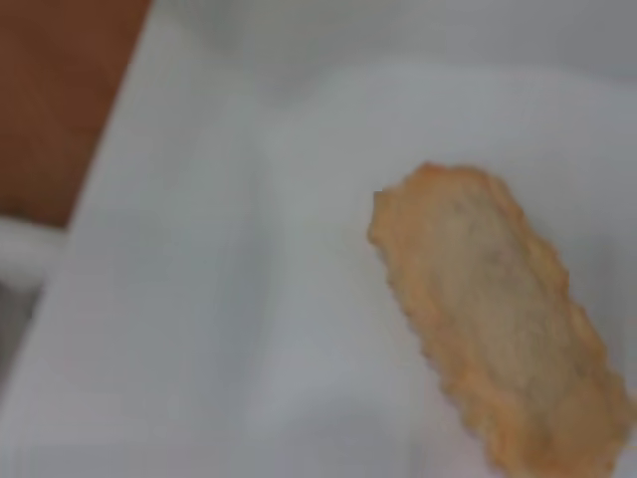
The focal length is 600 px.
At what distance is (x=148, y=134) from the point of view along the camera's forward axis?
0.964 ft

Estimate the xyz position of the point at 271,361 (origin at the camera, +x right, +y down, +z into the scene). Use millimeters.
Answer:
(-23, 52, 260)

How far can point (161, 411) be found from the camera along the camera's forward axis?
252 mm

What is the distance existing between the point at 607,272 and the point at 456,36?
0.465 ft

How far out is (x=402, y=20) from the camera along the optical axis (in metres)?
0.321

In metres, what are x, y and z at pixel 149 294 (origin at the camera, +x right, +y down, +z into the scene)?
(-0.078, 0.024, 0.268)

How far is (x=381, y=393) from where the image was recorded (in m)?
0.257

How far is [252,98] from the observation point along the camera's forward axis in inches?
11.93

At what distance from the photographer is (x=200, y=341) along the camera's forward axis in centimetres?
26.2

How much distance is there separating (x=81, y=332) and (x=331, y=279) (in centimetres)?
11.1

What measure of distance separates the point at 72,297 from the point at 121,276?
0.074 feet

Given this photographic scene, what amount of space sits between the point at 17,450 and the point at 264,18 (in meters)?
0.234

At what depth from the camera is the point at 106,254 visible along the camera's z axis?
27.3 centimetres

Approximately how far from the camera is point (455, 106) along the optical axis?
0.305m

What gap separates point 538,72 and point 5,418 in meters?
0.296

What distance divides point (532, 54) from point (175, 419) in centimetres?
24.9

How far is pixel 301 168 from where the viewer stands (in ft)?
0.953

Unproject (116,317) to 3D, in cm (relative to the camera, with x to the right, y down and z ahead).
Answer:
(-9.1, 3.3, 26.4)
